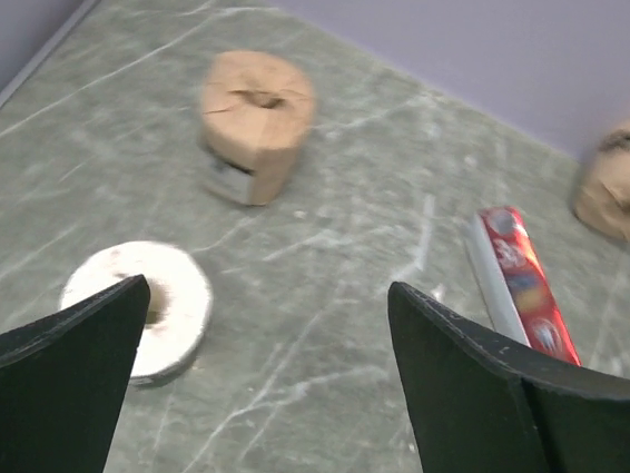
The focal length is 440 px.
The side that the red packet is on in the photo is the right.
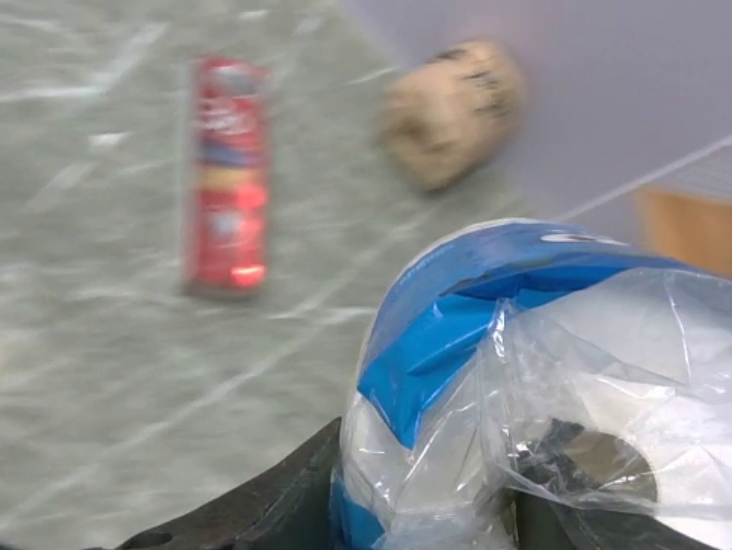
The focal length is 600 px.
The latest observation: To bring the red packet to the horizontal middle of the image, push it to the right.
